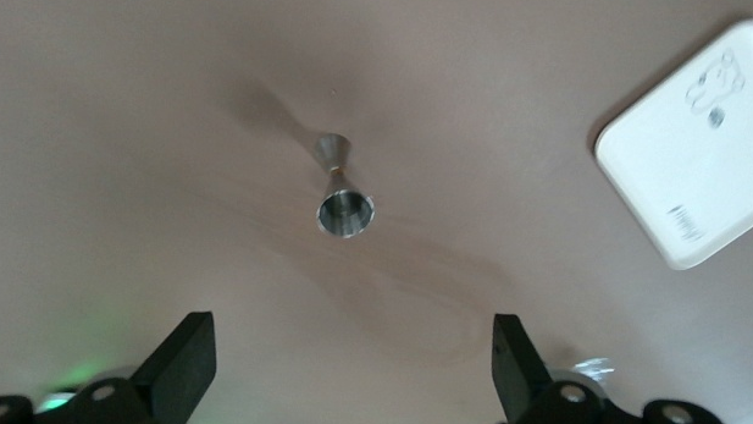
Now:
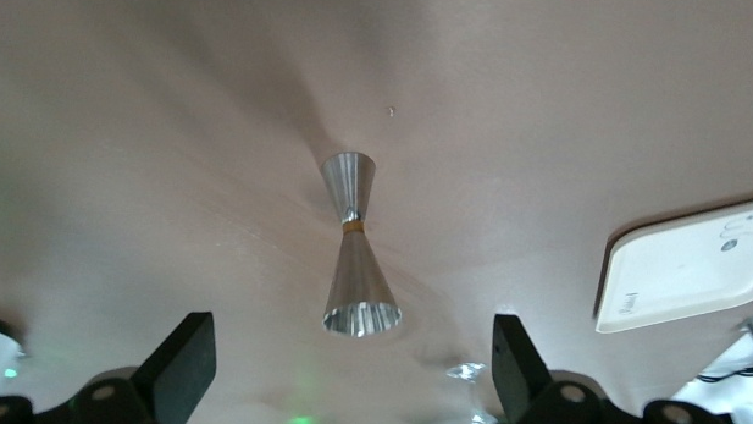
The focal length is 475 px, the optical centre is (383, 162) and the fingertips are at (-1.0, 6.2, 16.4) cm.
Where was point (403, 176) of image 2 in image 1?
[374, 143]
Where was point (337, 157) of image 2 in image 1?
[318, 142]
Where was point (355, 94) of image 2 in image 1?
[304, 88]
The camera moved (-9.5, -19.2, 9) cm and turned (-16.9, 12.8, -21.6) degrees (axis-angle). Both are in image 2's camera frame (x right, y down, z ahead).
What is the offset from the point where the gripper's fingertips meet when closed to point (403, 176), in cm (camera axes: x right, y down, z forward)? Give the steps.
Same point in image 1: (374, 143)
Lens distortion: small
With the camera's turn undone = (374, 143) rotated by (16.9, -12.8, 21.6) degrees = (300, -26)
Shift in y = -26 - 176 = -202 px
Pixels from centre = -26 - 162 = -188 px
Depth = (focal length * move down - pixels from centre * move ahead) / shift = (475 * (-19.2) - (-188) * 9) / (-202) = (-9120 - (-1692)) / (-202) = -7428 / (-202) = 36.8 cm
Right of the camera = (x - centre x) * depth / focal length = (403 - 383) * 36.8 / 475 = 1.5 cm
Down from the camera = (y - centre y) * depth / focal length = (176 - 162) * 36.8 / 475 = 1.1 cm
Offset = (right, down, depth) - fingertips = (1.5, 1.1, 36.8) - (-1.0, 6.2, 16.4) = (2.5, -5.1, 20.4) cm
Between the fingers? no
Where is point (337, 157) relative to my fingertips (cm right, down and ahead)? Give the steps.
Same point in image 1: (318, 142)
Lens distortion: small
With the camera's turn undone = (318, 142) rotated by (16.9, -12.8, 21.6) degrees = (240, -55)
Shift in y = -55 - 157 = -212 px
Pixels from centre = -55 - 162 = -217 px
Depth = (focal length * move down - pixels from centre * move ahead) / shift = (475 * (-19.2) - (-217) * 9) / (-212) = (-9120 - (-1953)) / (-212) = -7167 / (-212) = 33.8 cm
Right of the camera = (x - centre x) * depth / focal length = (337 - 383) * 33.8 / 475 = -3.3 cm
Down from the camera = (y - centre y) * depth / focal length = (157 - 162) * 33.8 / 475 = -0.4 cm
Offset = (right, down, depth) - fingertips = (-3.3, -0.4, 33.8) - (-1.0, 6.2, 16.4) = (-2.3, -6.6, 17.4) cm
Between the fingers? no
